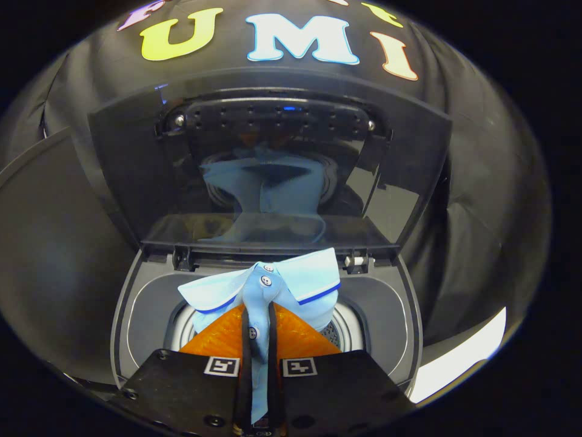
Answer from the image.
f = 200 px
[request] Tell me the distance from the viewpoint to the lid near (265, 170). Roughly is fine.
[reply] Roughly 0.17m.
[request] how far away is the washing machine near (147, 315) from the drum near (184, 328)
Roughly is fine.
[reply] roughly 0.06m
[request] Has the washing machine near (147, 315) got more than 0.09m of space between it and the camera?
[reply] yes
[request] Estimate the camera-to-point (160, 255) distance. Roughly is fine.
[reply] Around 0.22m.
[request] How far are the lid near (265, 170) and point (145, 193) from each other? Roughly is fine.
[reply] 0.13m
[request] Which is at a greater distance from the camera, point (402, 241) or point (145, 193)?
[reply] Point (402, 241) is deeper.
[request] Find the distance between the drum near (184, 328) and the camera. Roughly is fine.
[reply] The drum near (184, 328) sits about 0.21m away.
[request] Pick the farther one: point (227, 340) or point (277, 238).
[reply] Point (277, 238) sits farther back.
